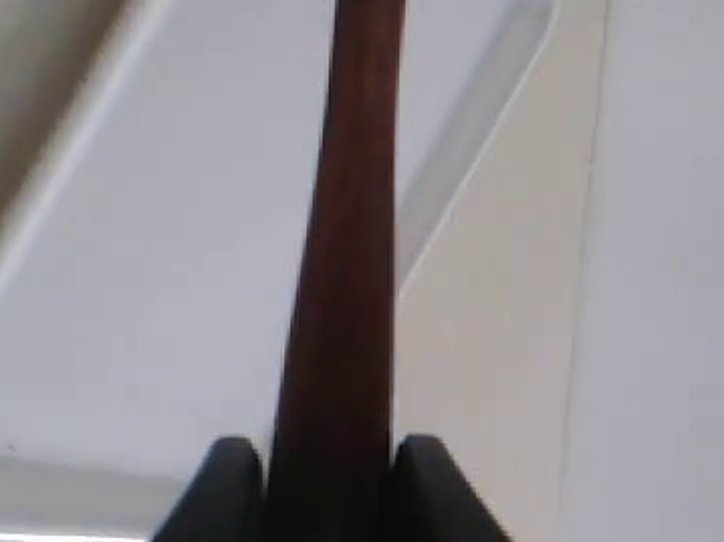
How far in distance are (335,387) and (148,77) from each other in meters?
0.166

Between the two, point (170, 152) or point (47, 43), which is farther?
point (170, 152)

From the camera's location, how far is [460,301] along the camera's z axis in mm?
466

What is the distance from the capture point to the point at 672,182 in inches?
19.54

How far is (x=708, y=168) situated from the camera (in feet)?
1.562

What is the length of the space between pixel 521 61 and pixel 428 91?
51 millimetres

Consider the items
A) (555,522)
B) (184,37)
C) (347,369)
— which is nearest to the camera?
(347,369)

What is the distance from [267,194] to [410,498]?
22.1 cm

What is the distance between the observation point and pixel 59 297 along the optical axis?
0.856 feet

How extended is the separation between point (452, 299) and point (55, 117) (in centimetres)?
25.7

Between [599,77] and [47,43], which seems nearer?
[47,43]

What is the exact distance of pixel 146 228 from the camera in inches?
10.88

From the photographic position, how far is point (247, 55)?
0.279 meters

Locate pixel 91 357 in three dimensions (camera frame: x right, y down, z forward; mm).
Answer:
(-77, 25, 281)

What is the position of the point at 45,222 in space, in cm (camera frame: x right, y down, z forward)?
(-7.9, -1.2, 24.5)

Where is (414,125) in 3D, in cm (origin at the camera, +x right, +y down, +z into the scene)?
(1.9, -5.4, 36.8)

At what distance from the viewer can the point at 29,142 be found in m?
0.233

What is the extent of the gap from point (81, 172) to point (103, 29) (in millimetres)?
36

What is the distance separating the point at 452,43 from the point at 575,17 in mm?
95

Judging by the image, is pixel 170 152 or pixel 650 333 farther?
pixel 650 333

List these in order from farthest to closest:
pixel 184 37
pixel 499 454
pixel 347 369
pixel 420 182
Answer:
pixel 499 454 → pixel 420 182 → pixel 184 37 → pixel 347 369

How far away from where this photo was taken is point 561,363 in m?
0.625

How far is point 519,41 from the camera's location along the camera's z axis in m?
0.392
